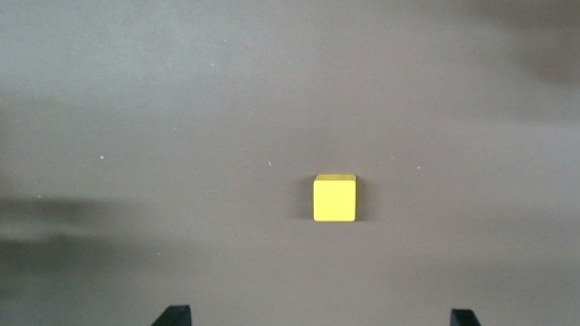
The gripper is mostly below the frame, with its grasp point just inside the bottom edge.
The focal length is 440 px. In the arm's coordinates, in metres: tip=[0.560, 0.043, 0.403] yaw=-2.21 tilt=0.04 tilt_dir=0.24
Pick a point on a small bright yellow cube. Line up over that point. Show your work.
Small bright yellow cube: at (334, 191)
Where the gripper would land: (352, 182)
Gap right in the image ≈ -0.020 m
Gap up in the image ≈ -0.010 m
Image right, in the arm's axes = (cos(yaw), sin(yaw)) = (cos(-2.21), sin(-2.21)) = (-0.597, -0.803)
Image up, in the arm's axes = (-sin(yaw), cos(yaw)) = (0.803, -0.597)
Move = gap right * image right + gap up * image up = -0.020 * (-0.597, -0.803) + (-0.010) * (0.803, -0.597) = (0.004, 0.022) m
Goal = tip + move = (0.560, 0.043) + (0.004, 0.022) = (0.564, 0.065) m
Distance to move = sqrt(0.004^2 + 0.022^2) = 0.022 m
Lined up before the move (within 0.02 m)? 0.022 >= 0.02, so no
